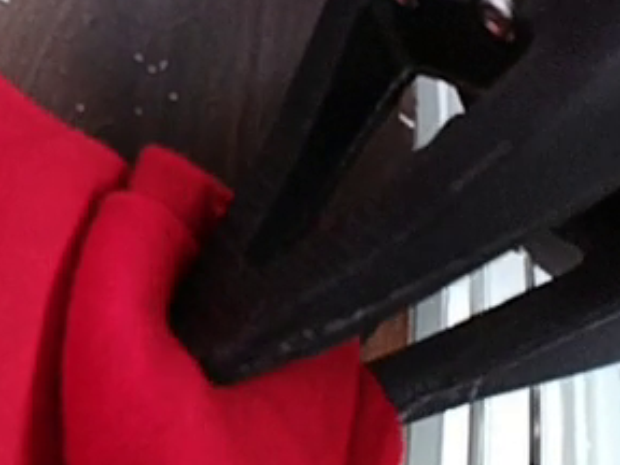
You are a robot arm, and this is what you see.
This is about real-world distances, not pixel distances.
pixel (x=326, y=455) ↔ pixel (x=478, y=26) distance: 6.4 centimetres.
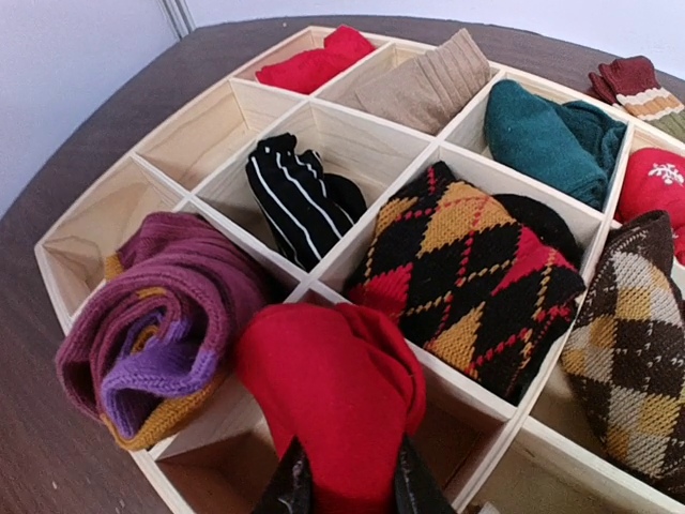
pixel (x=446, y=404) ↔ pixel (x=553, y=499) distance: 6.6 centimetres.
